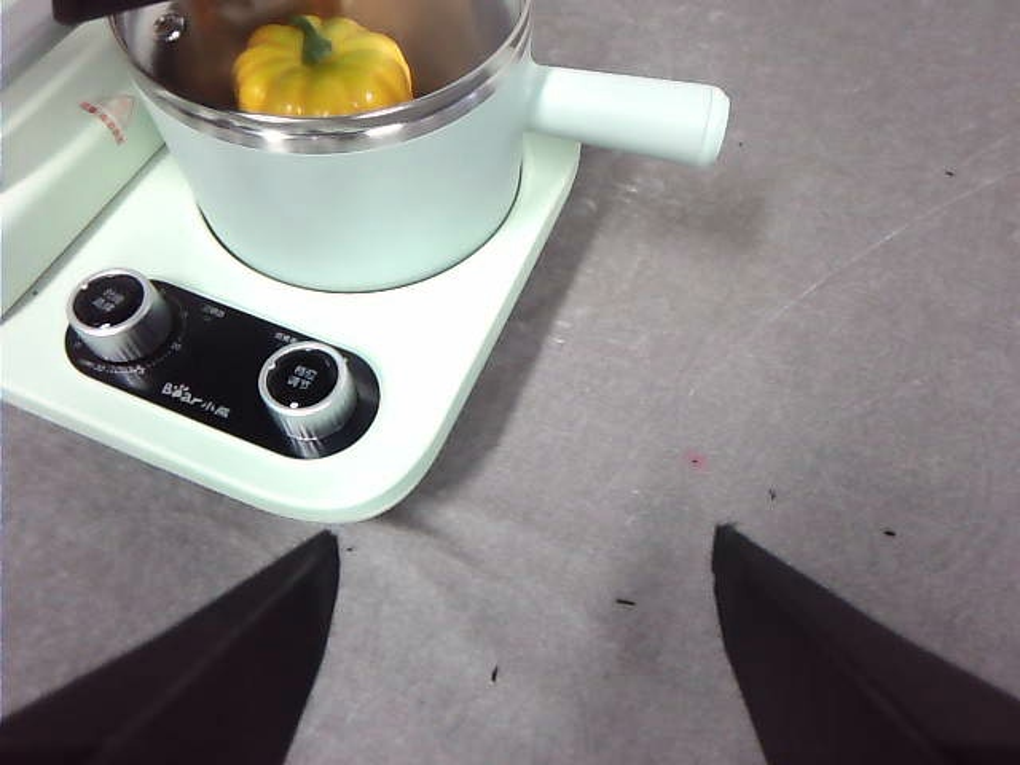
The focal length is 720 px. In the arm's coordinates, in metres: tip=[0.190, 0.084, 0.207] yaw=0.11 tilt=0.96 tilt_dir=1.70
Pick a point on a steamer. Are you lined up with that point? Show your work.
Steamer: at (368, 192)
Spot straight below the gripper: (533, 725)
Gap right in the picture ≈ -0.060 m
Gap up in the picture ≈ 0.161 m
Picture right, in the arm's axes = (cos(yaw), sin(yaw)) = (cos(0.11), sin(0.11)) = (0.994, 0.110)
Picture up, in the arm's axes = (-sin(yaw), cos(yaw)) = (-0.110, 0.994)
Move = gap right · picture right + gap up · picture up = -0.060 · (0.994, 0.110) + 0.161 · (-0.110, 0.994) = (-0.077, 0.153) m
New position = tip + move = (0.190, 0.084) + (-0.077, 0.153) = (0.113, 0.237) m
Length of the move = √((-0.077)² + 0.153²) = 0.171 m
Lined up (within 0.02 m)? 0.171 ≥ 0.02, so no
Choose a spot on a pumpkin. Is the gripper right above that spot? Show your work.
Pumpkin: at (322, 67)
Spot straight below the gripper: (533, 725)
Gap right in the picture ≈ -0.090 m
Gap up in the picture ≈ 0.240 m
Picture right, in the arm's axes = (cos(yaw), sin(yaw)) = (cos(0.11), sin(0.11)) = (0.994, 0.110)
Picture up, in the arm's axes = (-sin(yaw), cos(yaw)) = (-0.110, 0.994)
Move = gap right · picture right + gap up · picture up = -0.090 · (0.994, 0.110) + 0.240 · (-0.110, 0.994) = (-0.116, 0.229) m
New position = tip + move = (0.190, 0.084) + (-0.116, 0.229) = (0.074, 0.313) m
Length of the move = √((-0.116)² + 0.229²) = 0.257 m
Lined up (within 0.02 m)? 0.257 ≥ 0.02, so no
